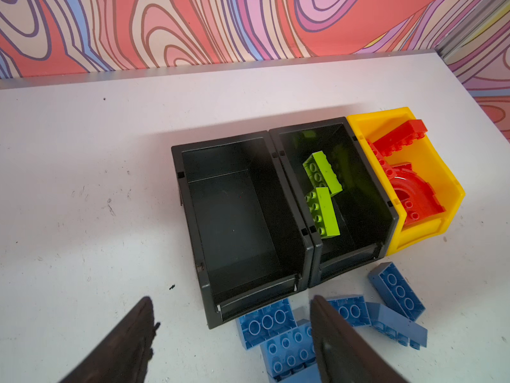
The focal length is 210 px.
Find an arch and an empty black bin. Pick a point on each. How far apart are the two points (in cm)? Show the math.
Arch: pixel (414, 199), depth ≈ 30.9 cm
Empty black bin: pixel (222, 143), depth ≈ 25.0 cm
Difference across the image ≈ 28.2 cm
Depth difference = 30.9 - 25.0 = 5.9 cm
Total distance = √(difference across the image² + depth difference²) = √(28.2² + 5.9²) = 28.8 cm
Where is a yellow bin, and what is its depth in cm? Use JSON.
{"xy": [450, 199], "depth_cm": 29.7}
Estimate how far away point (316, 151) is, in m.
0.35
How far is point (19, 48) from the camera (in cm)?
31.5
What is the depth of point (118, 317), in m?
0.24
